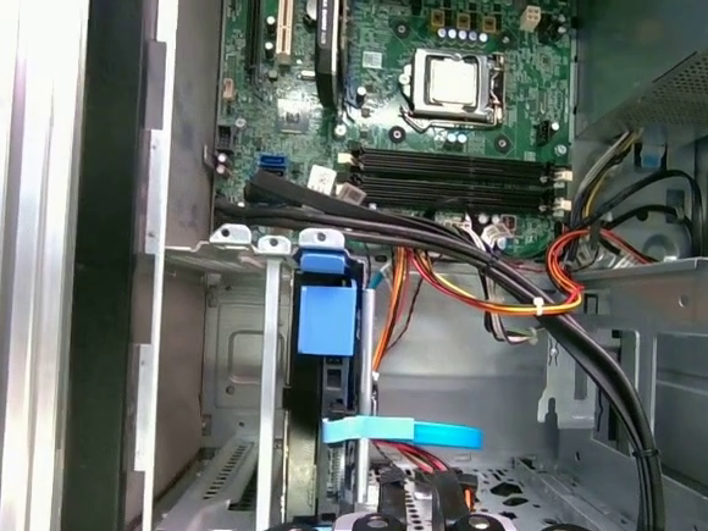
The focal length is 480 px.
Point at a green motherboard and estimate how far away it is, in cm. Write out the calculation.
Location: (272, 116)
Edges: (219, 100), (569, 100)
Apparent span = 569 - 219 = 350 px
Real span: about 24.5 cm
Distance from the camera = focal length * real span / apparent span = 480 * 24.5 / 350 = 33.6 cm
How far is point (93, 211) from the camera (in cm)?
16.2
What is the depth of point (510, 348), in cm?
35.6
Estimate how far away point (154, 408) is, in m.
0.17
